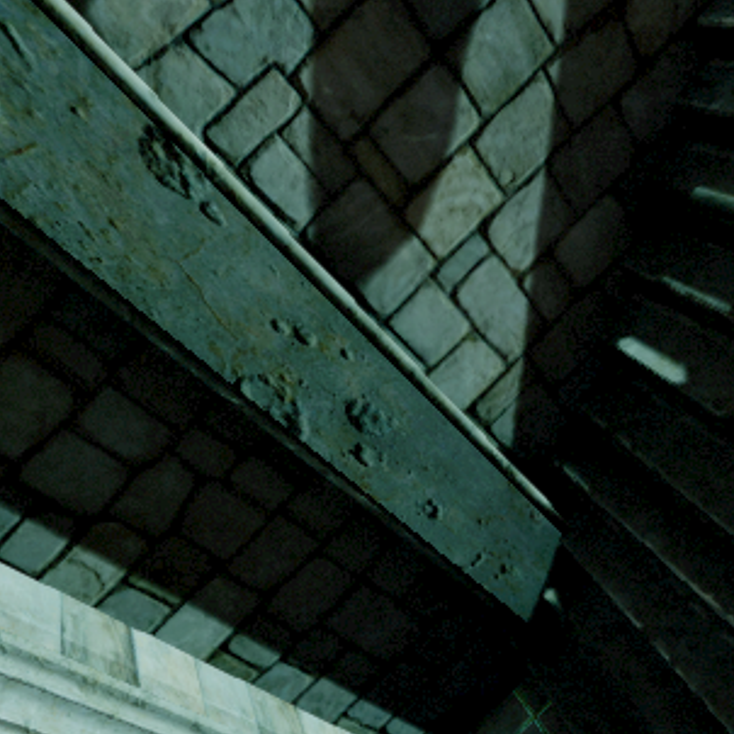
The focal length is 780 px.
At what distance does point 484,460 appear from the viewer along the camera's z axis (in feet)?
12.6

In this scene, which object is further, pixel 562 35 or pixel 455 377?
pixel 455 377

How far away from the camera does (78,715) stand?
3.02 metres

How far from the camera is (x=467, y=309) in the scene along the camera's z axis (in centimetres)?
377

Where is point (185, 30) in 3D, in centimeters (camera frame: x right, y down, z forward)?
(-59, -114, 304)

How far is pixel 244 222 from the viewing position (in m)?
3.08

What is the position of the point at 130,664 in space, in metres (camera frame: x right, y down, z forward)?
(-0.97, 1.26, 3.33)

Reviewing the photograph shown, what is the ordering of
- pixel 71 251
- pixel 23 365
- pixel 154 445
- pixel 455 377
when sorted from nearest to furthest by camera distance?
pixel 71 251
pixel 23 365
pixel 154 445
pixel 455 377

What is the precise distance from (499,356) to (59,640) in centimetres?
230

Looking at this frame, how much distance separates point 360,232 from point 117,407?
1248mm

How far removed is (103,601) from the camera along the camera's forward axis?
3763 mm

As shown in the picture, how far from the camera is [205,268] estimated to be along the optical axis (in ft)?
10.2

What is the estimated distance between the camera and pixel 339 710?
449 centimetres

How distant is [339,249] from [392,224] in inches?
10.2

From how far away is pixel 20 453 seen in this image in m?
3.40

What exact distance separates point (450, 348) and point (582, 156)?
1077 millimetres

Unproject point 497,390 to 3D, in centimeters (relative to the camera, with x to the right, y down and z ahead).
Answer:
(69, 13, 399)

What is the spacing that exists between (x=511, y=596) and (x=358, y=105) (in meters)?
2.65

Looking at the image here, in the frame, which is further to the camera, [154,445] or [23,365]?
[154,445]

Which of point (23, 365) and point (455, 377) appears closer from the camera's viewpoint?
point (23, 365)

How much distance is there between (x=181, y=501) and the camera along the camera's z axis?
369 cm

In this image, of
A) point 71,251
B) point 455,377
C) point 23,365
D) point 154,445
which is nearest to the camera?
point 71,251

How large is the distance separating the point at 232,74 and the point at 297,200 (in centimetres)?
49
